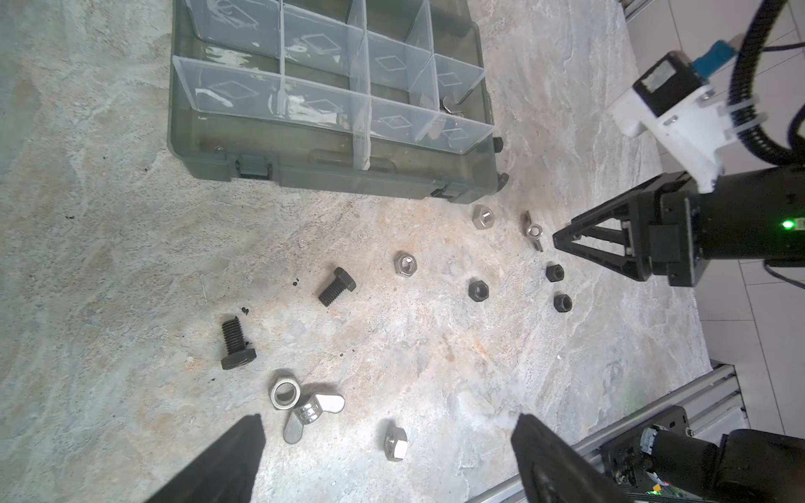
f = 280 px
How far left or right should I steer the arm to line up with the black hex nut at x=479, y=290 in cm? Return JSON. Count left as positive.
=> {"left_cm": -11.0}
Which lies nearer to the arm's fingertips, the silver nut at x=482, y=215 or the black bolt at x=342, y=283? Return JSON.
=> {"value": "black bolt"}
What is the depth gap between the gripper fingertips and the black hex nut at x=479, y=290, along the approach direction only in cm? Return JSON.
=> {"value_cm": 22.5}
